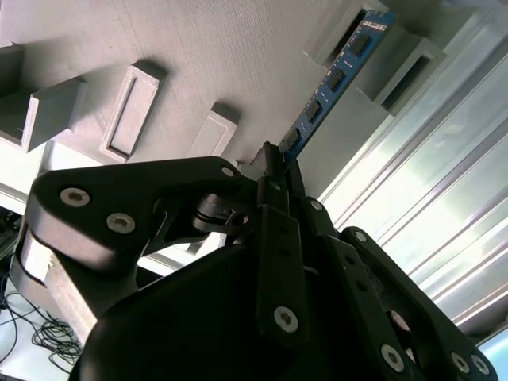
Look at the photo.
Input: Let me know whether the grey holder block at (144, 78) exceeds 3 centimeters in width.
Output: No.
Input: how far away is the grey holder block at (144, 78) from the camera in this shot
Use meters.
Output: The distance between the lens and the grey holder block at (144, 78) is 0.165 meters.
